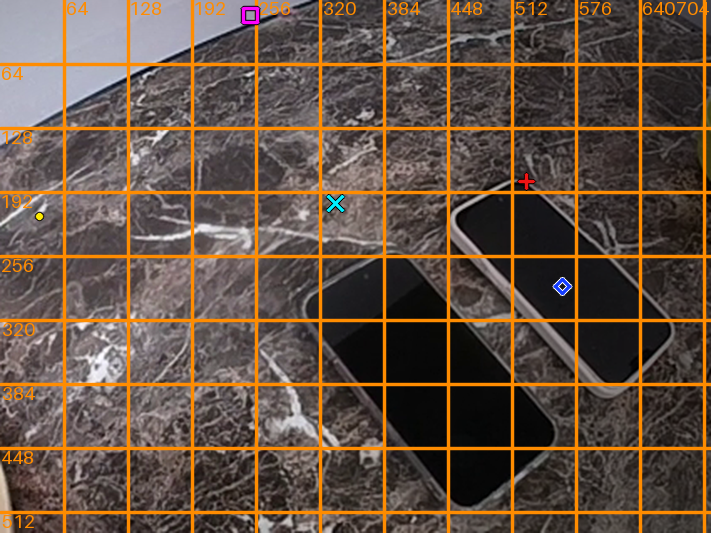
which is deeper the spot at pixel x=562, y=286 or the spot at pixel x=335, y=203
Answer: The spot at pixel x=335, y=203
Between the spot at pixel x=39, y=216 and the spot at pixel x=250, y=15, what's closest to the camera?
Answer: The spot at pixel x=39, y=216
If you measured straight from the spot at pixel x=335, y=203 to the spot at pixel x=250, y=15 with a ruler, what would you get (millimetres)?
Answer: 273 mm
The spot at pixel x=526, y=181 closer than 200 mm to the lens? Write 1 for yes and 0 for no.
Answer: 0
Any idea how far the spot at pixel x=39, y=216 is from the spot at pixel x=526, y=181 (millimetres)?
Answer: 349 mm
